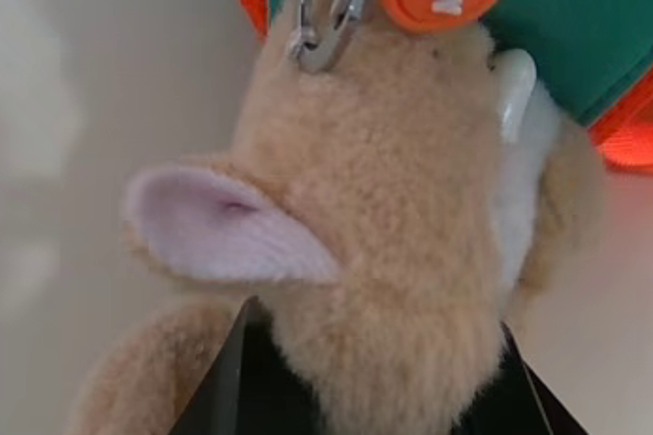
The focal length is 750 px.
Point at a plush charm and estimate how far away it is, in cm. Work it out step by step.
Pixel: (396, 196)
Endpoints: (125, 218), (489, 378)
Size in pixels = √((489 - 125)² + (378 - 218)²) = 398 px
Real size ≈ 3.7 cm
Distance = focal length · real size / size in pixels = 750 · 3.7 / 398 = 7.0 cm
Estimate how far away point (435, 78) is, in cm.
7.5
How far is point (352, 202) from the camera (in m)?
0.069
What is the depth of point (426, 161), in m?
0.071
